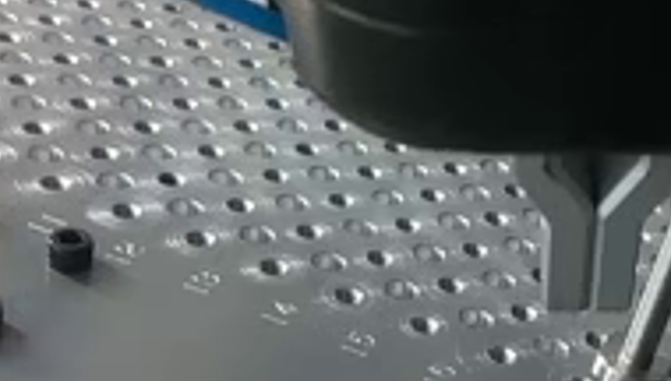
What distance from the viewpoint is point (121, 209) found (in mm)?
282

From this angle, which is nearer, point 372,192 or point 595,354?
point 595,354

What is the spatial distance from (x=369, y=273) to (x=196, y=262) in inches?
1.65

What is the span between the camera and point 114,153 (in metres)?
0.30

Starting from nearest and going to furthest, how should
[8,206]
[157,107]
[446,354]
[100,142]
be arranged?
1. [446,354]
2. [8,206]
3. [100,142]
4. [157,107]

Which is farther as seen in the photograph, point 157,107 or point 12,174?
point 157,107

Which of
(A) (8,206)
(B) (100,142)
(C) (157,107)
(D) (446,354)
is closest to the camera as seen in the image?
(D) (446,354)

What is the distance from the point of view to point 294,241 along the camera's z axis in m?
0.28

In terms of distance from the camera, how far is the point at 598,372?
0.817ft

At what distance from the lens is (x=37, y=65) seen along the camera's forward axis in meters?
0.34

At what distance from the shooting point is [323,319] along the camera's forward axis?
0.829 feet

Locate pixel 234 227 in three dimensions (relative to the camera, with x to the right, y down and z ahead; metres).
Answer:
(-0.025, 0.010, 0.280)

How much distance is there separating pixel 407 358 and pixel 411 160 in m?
0.09

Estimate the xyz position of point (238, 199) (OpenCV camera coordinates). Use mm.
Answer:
(-25, 2, 293)

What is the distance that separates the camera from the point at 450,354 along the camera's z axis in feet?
0.81

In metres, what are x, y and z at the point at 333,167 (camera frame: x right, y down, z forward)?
(0.000, -0.007, 0.315)

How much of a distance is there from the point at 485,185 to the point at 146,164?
9.7 centimetres

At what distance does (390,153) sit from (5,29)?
126 millimetres

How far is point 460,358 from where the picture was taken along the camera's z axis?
248mm

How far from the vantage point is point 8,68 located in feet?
1.09

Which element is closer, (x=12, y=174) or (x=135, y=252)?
(x=135, y=252)

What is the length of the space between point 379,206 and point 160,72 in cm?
9.2

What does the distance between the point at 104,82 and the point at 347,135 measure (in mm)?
73
